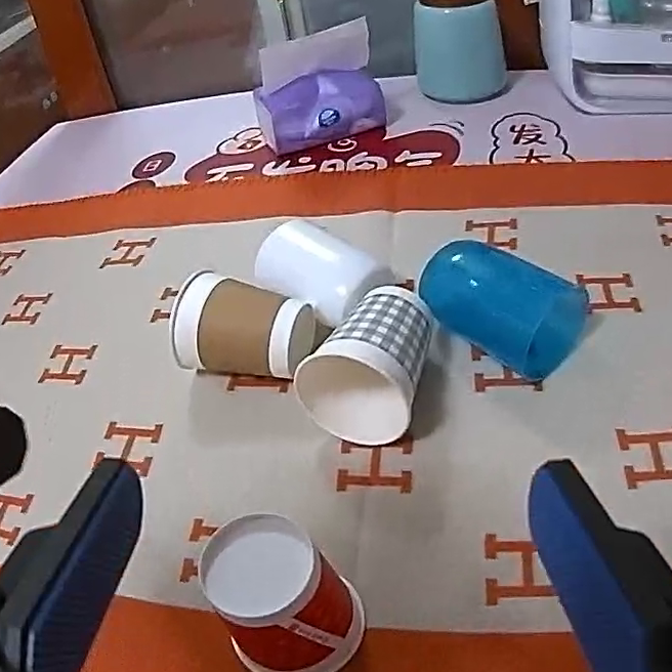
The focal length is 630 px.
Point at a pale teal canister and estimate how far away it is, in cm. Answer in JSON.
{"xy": [455, 31], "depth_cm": 67.6}
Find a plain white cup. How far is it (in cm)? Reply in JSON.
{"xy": [307, 262], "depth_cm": 45.5}
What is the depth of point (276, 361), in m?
0.41
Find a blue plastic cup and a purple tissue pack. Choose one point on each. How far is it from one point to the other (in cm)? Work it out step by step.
Blue plastic cup: pixel (495, 299), depth ≈ 39.3 cm
Purple tissue pack: pixel (312, 95), depth ≈ 68.3 cm
Gap in the image plane ≈ 26.3 cm
Depth gap = 68.3 - 39.3 = 29.0 cm
Total distance = sqrt(gap in the image plane^2 + depth gap^2) = sqrt(26.3^2 + 29.0^2) = 39.1 cm
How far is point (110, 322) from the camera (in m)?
0.53
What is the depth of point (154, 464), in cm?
40.2
